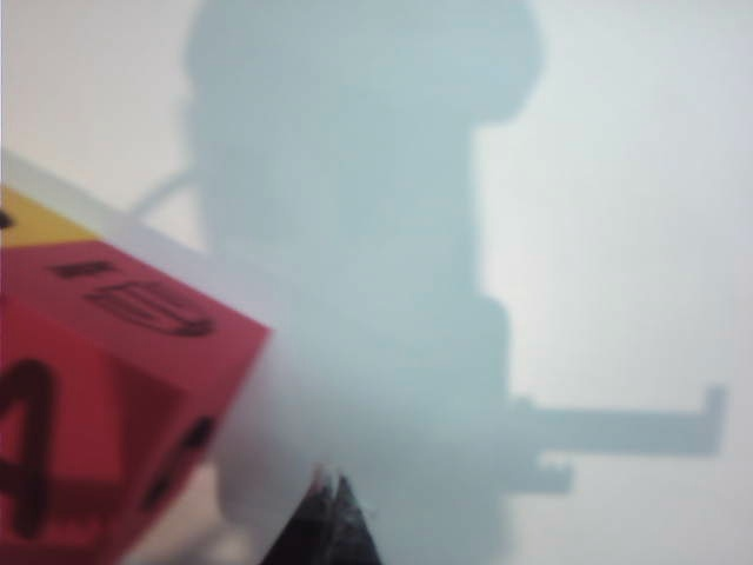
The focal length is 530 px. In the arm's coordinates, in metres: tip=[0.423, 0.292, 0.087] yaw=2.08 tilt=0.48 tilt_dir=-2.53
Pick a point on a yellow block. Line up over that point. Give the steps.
Yellow block: pixel (38, 226)
Spot straight below the gripper: (361, 411)
Error right in the picture ≈ -0.074 m
Error up in the picture ≈ 0.047 m
Picture right, in the arm's axes = (cos(yaw), sin(yaw)) = (cos(2.08), sin(2.08)) = (-0.487, 0.873)
Picture up, in the arm's axes = (-sin(yaw), cos(yaw)) = (-0.873, -0.487)
Move = error right × picture right + error up × picture up = -0.074 × (-0.487, 0.873) + 0.047 × (-0.873, -0.487) = (-0.005, -0.087) m
Goal = tip + move = (0.423, 0.292) + (-0.005, -0.087) = (0.418, 0.205) m
Distance to move = √((-0.005)² + (-0.087)²) = 0.087 m
Lined up before moving (within 0.02 m)? 0.087 ≥ 0.02, so no
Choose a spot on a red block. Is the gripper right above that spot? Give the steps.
Red block: pixel (124, 365)
Spot straight below the gripper: (361, 411)
Error right in the picture ≈ -0.034 m
Error up in the picture ≈ 0.023 m
Picture right, in the arm's axes = (cos(yaw), sin(yaw)) = (cos(2.08), sin(2.08)) = (-0.487, 0.873)
Picture up, in the arm's axes = (-sin(yaw), cos(yaw)) = (-0.873, -0.487)
Move = error right × picture right + error up × picture up = -0.034 × (-0.487, 0.873) + 0.023 × (-0.873, -0.487) = (-0.004, -0.041) m
Goal = tip + move = (0.423, 0.292) + (-0.004, -0.041) = (0.419, 0.251) m
Distance to move = √((-0.004)² + (-0.041)²) = 0.041 m
Lined up (within 0.02 m)? 0.041 ≥ 0.02, so no
